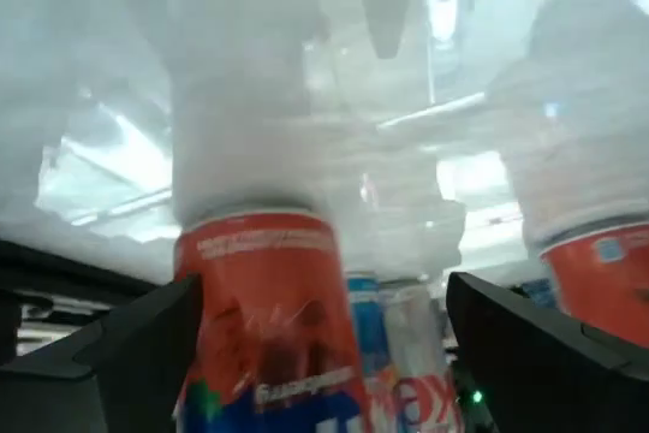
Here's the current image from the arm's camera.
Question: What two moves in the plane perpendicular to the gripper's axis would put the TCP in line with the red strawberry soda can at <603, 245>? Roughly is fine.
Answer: Move 0.17 meters to the right and 0.03 meters down.

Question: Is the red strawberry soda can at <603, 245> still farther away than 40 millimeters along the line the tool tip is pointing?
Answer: Yes.

